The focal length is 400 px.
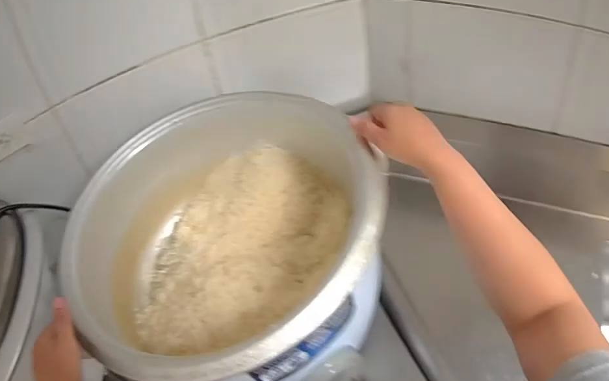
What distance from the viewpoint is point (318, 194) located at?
0.630m

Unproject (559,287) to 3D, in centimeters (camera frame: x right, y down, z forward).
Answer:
(22.9, 9.1, 30.3)

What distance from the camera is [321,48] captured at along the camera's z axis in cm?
70.6

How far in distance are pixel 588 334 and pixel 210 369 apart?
0.332 metres

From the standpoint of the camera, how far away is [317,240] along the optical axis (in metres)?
0.586

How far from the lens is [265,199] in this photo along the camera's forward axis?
611mm

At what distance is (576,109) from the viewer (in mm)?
610

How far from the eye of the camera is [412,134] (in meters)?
0.418

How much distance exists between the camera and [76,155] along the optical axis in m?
0.681

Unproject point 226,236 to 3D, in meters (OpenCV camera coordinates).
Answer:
(-0.118, 0.067, 0.589)

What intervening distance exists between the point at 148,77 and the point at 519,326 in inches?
25.85

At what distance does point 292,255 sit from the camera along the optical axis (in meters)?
0.570

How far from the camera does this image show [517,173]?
3.643 ft

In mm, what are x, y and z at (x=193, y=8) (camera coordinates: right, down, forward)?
(-193, -290, 585)
